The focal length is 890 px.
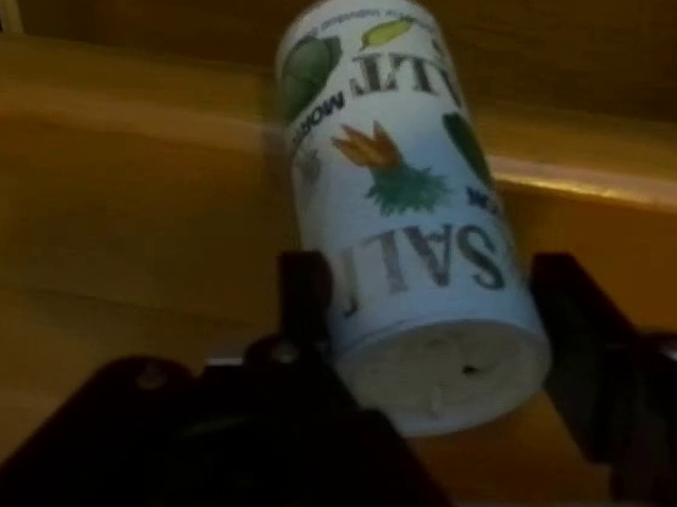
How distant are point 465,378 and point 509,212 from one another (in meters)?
0.12

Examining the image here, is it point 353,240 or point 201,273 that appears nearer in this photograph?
point 353,240

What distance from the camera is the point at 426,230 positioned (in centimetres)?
15.4

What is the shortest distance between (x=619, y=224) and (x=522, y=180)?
0.100ft

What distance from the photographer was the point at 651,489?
109mm

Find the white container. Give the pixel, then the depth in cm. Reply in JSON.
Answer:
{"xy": [403, 174], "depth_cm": 16.0}

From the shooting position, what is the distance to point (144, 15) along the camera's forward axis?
0.52 m

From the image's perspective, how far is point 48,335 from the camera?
34.1 centimetres

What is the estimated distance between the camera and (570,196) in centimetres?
25.8

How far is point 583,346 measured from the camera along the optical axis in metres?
0.14

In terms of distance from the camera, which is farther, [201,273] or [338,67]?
[201,273]

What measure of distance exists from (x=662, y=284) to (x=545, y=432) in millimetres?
80

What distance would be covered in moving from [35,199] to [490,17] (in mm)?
298

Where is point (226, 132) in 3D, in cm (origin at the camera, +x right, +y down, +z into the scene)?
(-3.3, -3.6, 26.0)

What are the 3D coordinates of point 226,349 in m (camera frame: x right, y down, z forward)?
(-0.041, 0.035, 0.327)

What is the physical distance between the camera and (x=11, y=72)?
10.45 inches

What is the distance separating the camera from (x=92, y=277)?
0.31 metres

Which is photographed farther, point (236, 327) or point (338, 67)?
point (236, 327)
